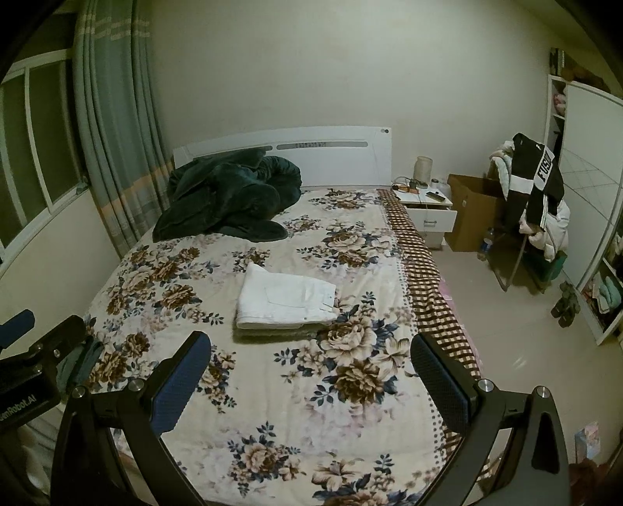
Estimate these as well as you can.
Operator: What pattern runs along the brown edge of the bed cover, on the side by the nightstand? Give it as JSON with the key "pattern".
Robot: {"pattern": "checked"}
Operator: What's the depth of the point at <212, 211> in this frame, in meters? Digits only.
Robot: 1.22
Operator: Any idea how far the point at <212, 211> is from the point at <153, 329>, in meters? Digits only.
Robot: 0.71
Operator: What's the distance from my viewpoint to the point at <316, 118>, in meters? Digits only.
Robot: 1.53
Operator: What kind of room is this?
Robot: A bedroom
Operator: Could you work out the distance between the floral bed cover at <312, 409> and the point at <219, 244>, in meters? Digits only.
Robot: 0.94
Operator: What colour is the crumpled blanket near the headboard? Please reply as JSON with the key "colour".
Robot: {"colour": "dark green"}
